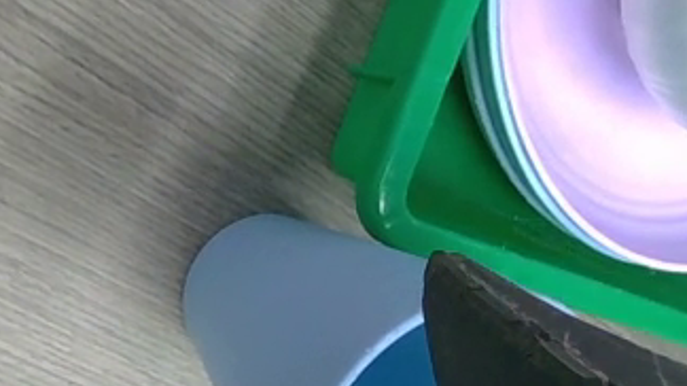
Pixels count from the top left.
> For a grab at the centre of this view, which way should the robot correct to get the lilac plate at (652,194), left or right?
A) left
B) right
B) right
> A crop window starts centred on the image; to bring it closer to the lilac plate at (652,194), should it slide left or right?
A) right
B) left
A) right
